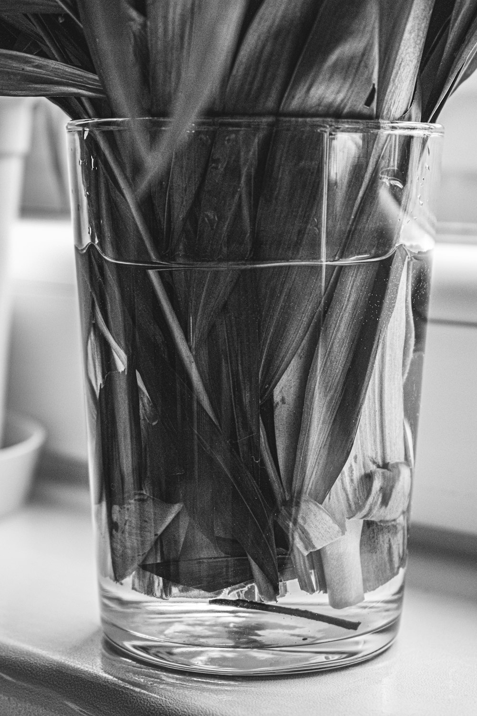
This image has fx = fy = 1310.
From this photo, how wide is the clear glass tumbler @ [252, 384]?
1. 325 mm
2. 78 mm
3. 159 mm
2
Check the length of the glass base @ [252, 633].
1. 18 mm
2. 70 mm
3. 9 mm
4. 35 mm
2
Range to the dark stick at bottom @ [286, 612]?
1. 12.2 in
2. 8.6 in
1
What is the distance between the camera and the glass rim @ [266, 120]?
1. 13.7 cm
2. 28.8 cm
2
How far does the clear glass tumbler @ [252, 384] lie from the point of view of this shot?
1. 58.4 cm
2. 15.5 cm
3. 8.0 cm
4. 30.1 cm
4
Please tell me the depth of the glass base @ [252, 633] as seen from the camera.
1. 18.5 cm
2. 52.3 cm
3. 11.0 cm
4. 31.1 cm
4
